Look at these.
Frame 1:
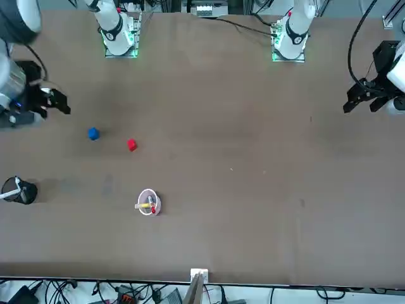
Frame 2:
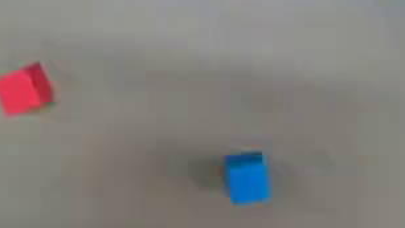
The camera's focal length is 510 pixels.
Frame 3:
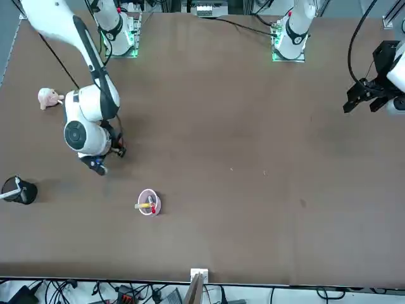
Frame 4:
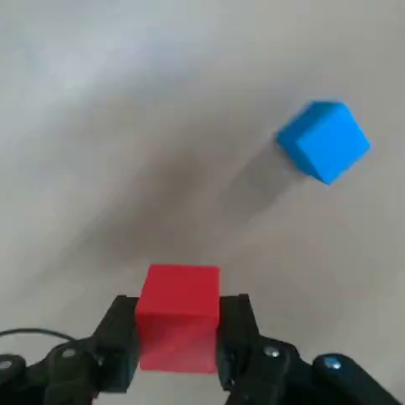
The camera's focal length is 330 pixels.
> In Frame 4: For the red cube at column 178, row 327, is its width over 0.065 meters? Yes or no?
no
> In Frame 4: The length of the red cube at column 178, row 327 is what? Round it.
0.04 meters
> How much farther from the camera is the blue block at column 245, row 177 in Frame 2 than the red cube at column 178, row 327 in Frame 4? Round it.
0.34 meters
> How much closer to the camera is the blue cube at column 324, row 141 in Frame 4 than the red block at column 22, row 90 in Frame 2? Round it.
0.26 meters
